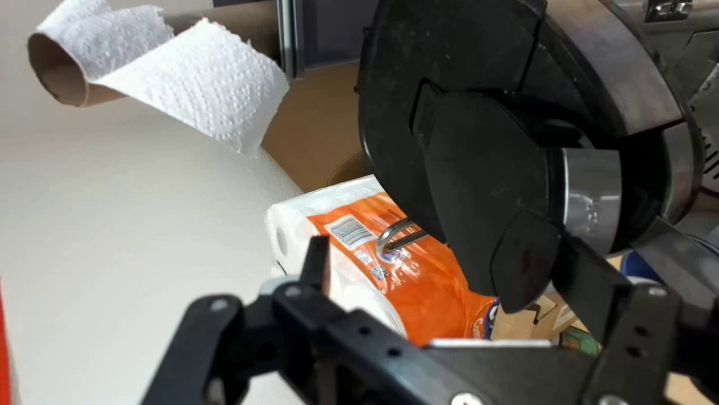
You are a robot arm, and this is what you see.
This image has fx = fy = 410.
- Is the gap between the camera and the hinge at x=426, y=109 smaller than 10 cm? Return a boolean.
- false
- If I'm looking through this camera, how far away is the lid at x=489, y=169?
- 19 cm
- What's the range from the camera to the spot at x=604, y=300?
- 13 cm
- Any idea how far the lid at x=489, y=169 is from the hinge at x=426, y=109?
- 6 cm
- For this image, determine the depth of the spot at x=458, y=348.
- 10 cm
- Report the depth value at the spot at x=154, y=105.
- 21 cm
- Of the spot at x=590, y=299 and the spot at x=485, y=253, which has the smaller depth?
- the spot at x=590, y=299
